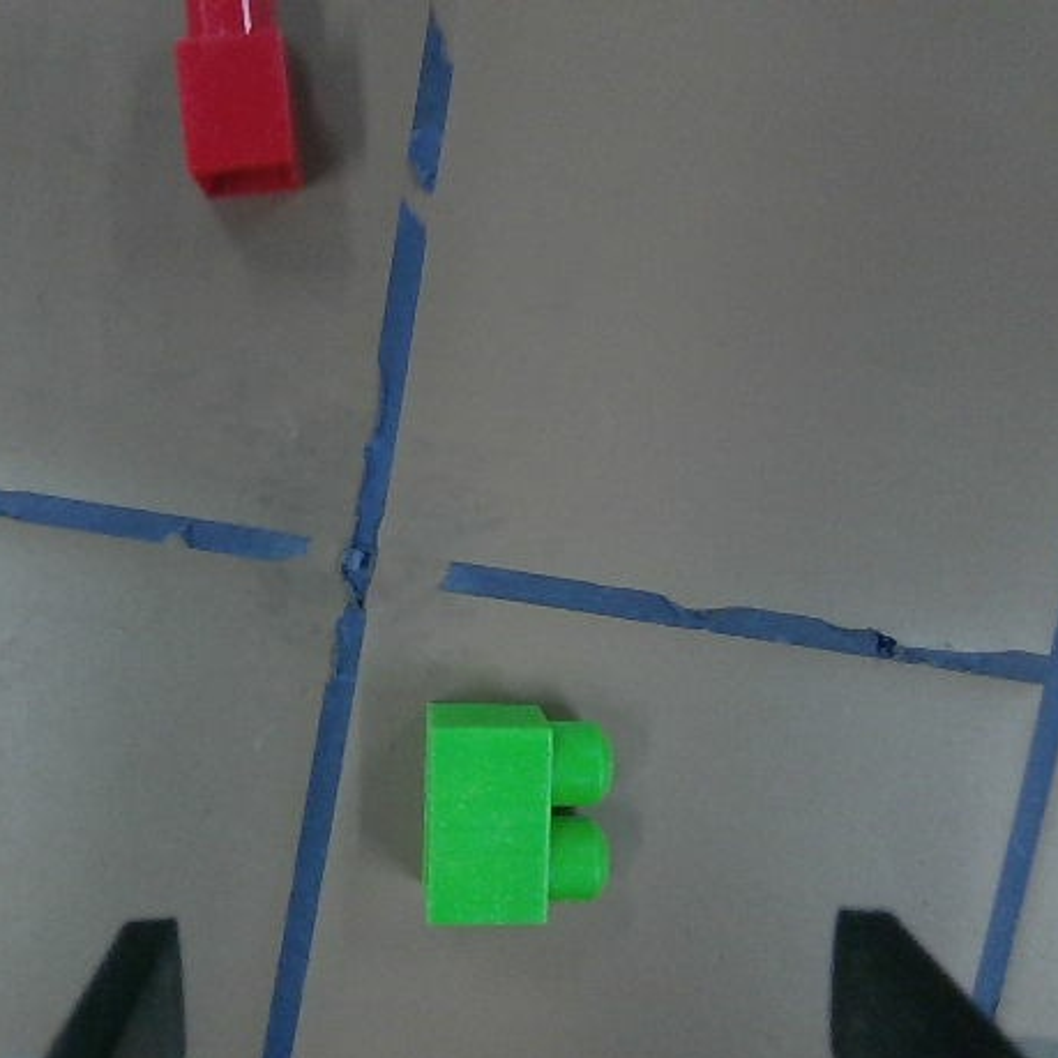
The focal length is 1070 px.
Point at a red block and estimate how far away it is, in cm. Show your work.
Pixel: (229, 56)
Edges: (182, 102), (288, 89)
Size in pixels = √((288 - 182)² + (102 - 89)²) = 107 px
True size ≈ 3.0 cm
Distance = focal length × true size / size in pixels = 1070 × 3.0 / 107 = 30.0 cm
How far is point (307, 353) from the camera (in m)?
0.34
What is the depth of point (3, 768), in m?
0.36
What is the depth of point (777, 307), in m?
0.34
